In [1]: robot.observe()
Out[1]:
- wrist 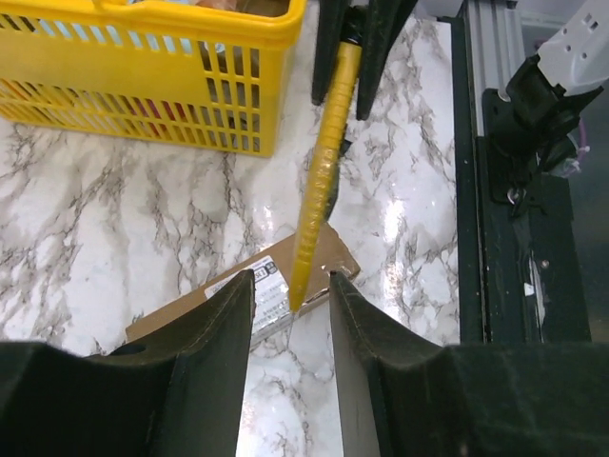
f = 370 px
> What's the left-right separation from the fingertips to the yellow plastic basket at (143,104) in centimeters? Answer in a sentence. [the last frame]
The left/right displacement of the yellow plastic basket at (143,104) relative to the tool tip is 18.1 cm to the left.
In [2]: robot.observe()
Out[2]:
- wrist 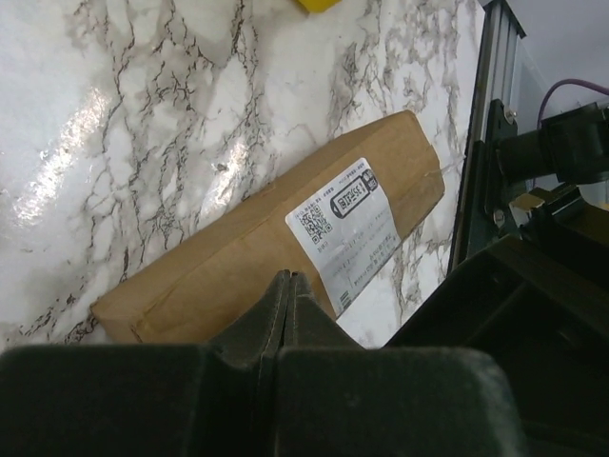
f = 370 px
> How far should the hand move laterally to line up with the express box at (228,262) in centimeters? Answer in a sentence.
Measured left/right from the fingertips, the express box at (228,262) sits 2.7 cm to the left.
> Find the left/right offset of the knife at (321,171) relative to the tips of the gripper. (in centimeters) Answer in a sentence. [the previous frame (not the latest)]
To be in line with the knife at (321,171), the fingertips should slide 1.2 cm to the right.
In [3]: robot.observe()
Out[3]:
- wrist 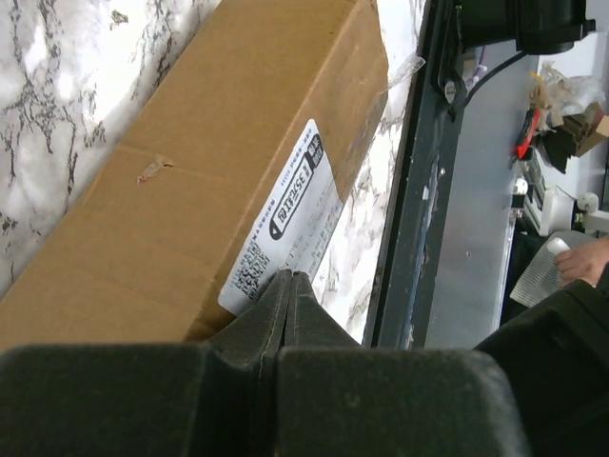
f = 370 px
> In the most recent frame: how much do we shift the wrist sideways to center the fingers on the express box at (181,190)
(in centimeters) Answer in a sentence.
Compared with the fingertips, the express box at (181,190) sits off to the side by 3.7 cm to the left.
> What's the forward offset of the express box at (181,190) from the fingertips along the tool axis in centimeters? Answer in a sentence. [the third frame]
Only counting the approach direction, the express box at (181,190) is forward of the fingertip plane by 1.2 cm.
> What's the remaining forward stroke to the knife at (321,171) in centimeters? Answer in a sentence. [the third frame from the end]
Along the gripper's pointing direction, the knife at (321,171) lies ahead of the fingertips by 2.8 cm.
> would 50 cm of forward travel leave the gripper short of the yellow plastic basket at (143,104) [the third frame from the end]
No
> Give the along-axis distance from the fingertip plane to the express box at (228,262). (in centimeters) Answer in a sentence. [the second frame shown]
The remaining forward travel before the fingers are even with the express box at (228,262) is 1.0 cm.
